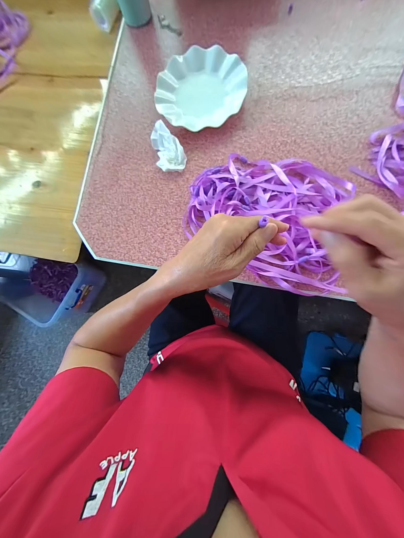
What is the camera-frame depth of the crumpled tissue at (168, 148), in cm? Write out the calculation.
Edges: (160, 119), (172, 171)
Actual size across the line of sight: about 11.0 cm
Size in the image = sqrt((172 - 160)^2 + (171 - 119)^2) = 53 px
Focal length: about 190 px
Depth = focal length * actual size / size in the image = 190 * 11.0 / 53 = 39.4 cm
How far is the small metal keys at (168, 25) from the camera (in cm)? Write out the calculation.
Edges: (157, 15), (181, 36)
Actual size across the line of sight: about 7.4 cm
Size in the image = sqrt((181 - 157)^2 + (36 - 15)^2) = 32 px
Depth = focal length * actual size / size in the image = 190 * 7.4 / 32 = 43.9 cm
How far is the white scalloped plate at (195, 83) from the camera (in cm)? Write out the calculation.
Edges: (155, 88), (247, 88)
Actual size across the line of sight: about 19.2 cm
Size in the image = 247 - 155 = 92 px
Depth = focal length * actual size / size in the image = 190 * 19.2 / 92 = 39.7 cm
